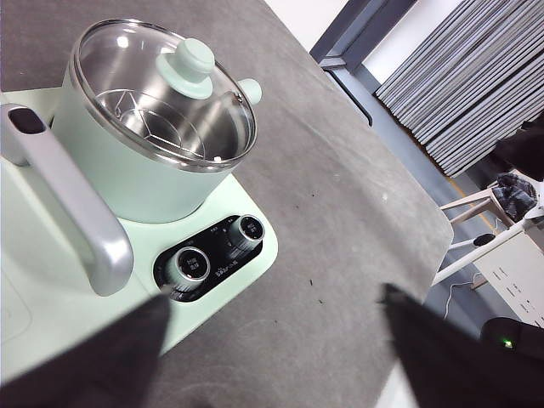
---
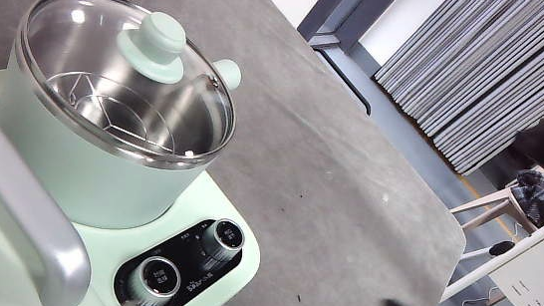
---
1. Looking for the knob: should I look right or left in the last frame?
left
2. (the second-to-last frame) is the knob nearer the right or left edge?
left
